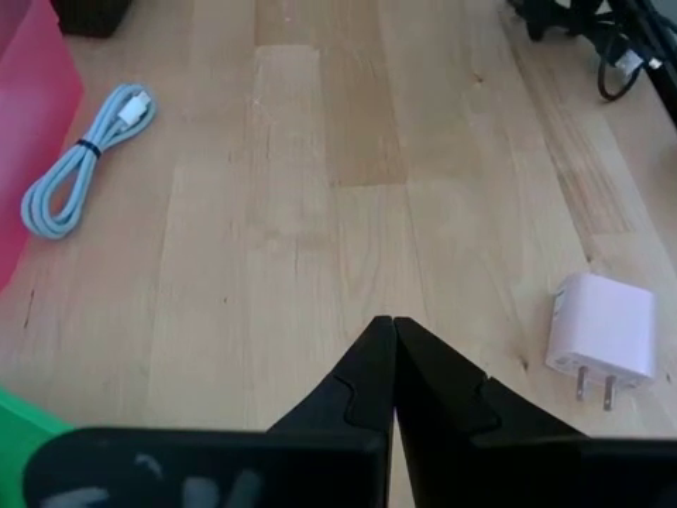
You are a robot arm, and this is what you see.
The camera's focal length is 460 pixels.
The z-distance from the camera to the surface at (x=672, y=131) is 11.8in.
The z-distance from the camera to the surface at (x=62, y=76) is 11.1in.
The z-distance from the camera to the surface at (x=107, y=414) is 8.3in.
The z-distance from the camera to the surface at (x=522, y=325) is 9.2in.
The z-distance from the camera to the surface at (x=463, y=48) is 13.2in.
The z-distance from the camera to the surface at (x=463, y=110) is 12.0in.
